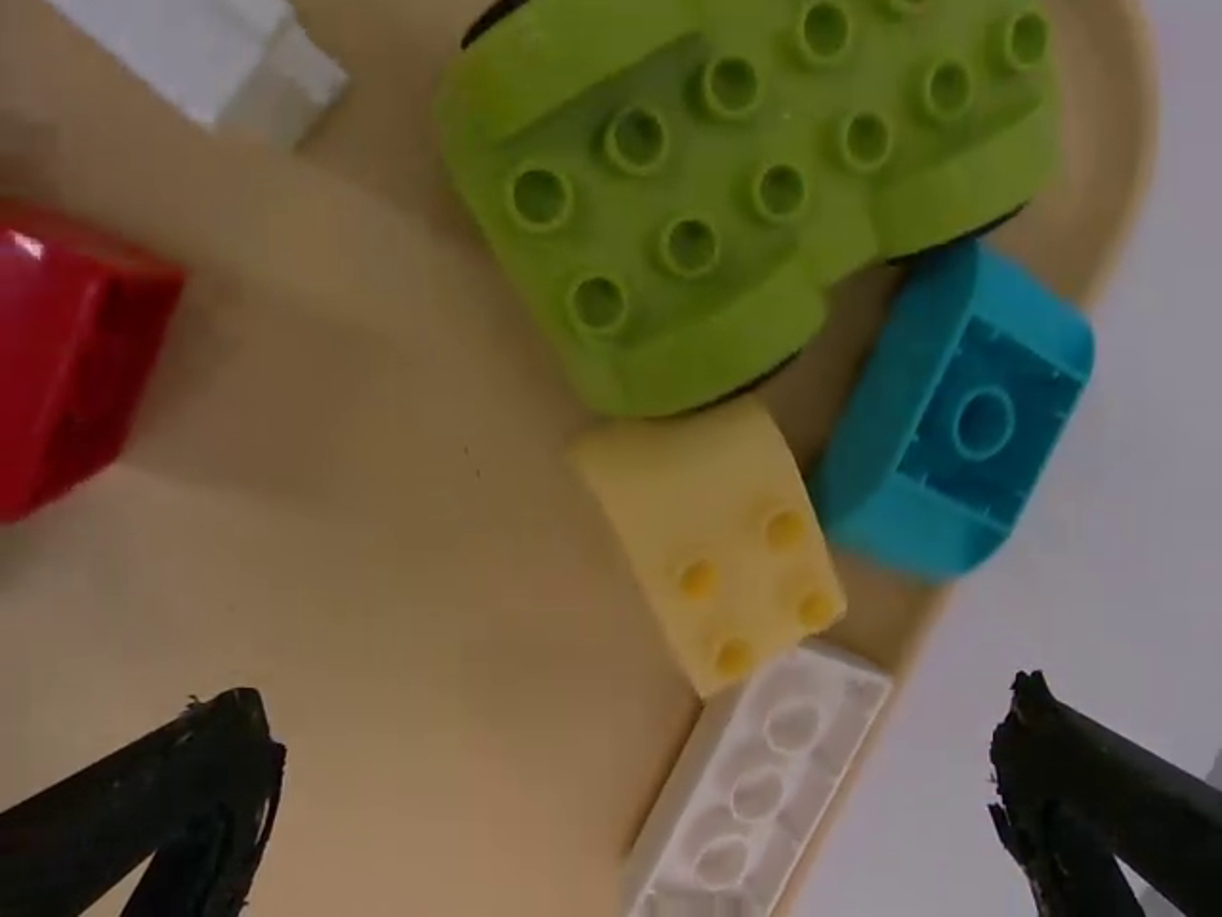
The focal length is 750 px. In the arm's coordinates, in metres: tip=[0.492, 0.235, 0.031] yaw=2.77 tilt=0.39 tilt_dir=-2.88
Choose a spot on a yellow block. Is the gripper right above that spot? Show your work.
Yellow block: pixel (711, 533)
Spot straight below the gripper: (551, 596)
Offset right in the picture ~ 0.023 m
Offset up in the picture ~ 0.016 m
Picture right, in the arm's axes = (cos(yaw), sin(yaw)) = (cos(2.77), sin(2.77)) = (-0.932, 0.363)
Picture up, in the arm's axes = (-sin(yaw), cos(yaw)) = (-0.363, -0.932)
Move = offset right * picture right + offset up * picture up = 0.023 * (-0.932, 0.363) + 0.016 * (-0.363, -0.932) = (-0.027, -0.007) m
New position = tip + move = (0.492, 0.235) + (-0.027, -0.007) = (0.465, 0.228) m
Length of the move = sqrt((-0.027)**2 + (-0.007)**2) = 0.028 m
Lined up (within 0.02 m)? 0.028 >= 0.02, so no
